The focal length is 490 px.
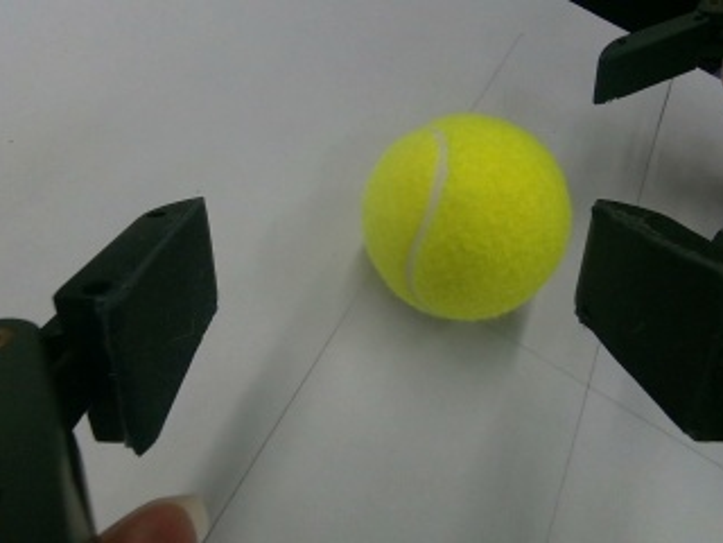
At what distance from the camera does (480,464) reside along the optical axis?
0.161m

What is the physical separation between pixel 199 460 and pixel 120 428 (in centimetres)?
7.2

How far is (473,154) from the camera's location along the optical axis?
0.448 feet

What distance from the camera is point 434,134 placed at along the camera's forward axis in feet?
0.472

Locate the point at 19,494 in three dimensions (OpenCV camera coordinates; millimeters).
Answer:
(-34, 22, 48)

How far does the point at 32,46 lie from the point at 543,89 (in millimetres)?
242

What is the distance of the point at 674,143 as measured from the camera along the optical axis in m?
0.272

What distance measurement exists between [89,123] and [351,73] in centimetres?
11.7

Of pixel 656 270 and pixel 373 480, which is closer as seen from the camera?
pixel 656 270

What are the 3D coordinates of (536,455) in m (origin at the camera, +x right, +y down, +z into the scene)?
(0.060, 0.063, 0.167)

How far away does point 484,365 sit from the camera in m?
0.179

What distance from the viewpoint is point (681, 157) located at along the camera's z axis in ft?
0.879

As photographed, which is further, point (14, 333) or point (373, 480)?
point (373, 480)

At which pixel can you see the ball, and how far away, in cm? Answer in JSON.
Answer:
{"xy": [466, 213], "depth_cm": 13.3}

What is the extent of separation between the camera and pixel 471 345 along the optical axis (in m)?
0.182

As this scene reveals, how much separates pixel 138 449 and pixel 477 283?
0.313ft

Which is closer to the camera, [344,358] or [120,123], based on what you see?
[344,358]

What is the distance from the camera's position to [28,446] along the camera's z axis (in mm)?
53
